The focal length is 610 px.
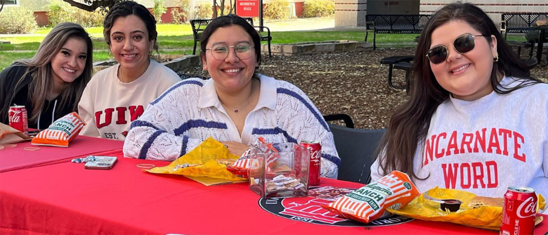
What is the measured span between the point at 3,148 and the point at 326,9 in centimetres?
3196

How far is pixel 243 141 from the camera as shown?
2959mm

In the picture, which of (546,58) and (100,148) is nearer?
(100,148)

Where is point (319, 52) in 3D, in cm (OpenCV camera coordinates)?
(105, -149, 1396)

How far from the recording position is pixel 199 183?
2365 mm

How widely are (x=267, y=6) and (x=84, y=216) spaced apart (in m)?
30.6

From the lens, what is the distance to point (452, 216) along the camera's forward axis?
70.1 inches

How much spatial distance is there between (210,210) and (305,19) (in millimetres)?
31299

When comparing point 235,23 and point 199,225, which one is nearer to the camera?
point 199,225

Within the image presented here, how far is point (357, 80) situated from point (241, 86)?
6.97 meters

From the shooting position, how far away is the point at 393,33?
15.1 meters

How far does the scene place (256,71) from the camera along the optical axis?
124 inches

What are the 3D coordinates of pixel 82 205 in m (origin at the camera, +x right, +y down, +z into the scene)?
(-0.66, 0.30, 2.09)

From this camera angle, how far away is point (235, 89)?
117 inches

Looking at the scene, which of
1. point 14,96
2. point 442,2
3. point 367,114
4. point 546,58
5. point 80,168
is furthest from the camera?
point 442,2

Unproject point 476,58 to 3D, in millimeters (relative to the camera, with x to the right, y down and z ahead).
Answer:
(789, -228, 2373)

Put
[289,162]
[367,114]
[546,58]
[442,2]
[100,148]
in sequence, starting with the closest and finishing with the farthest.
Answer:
[289,162]
[100,148]
[367,114]
[546,58]
[442,2]

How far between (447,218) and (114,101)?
8.20 feet

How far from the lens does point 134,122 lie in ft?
9.74

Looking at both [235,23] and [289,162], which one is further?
[235,23]

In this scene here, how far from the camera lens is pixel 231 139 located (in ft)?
9.73

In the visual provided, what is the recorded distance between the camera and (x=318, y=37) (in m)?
17.9

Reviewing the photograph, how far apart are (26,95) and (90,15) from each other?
22.2m
